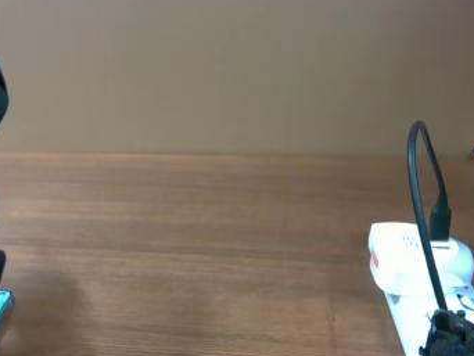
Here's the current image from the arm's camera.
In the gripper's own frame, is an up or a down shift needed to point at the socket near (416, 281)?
down
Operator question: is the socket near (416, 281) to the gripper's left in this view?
no
